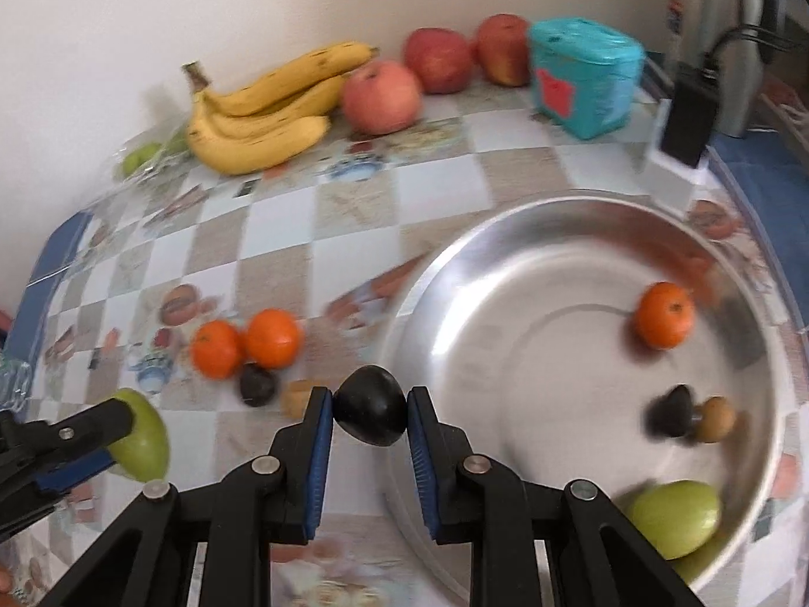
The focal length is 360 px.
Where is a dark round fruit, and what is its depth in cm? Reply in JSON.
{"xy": [368, 406], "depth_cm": 11.3}
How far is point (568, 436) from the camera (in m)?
0.153
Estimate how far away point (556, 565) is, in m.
0.056
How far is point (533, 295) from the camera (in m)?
0.191
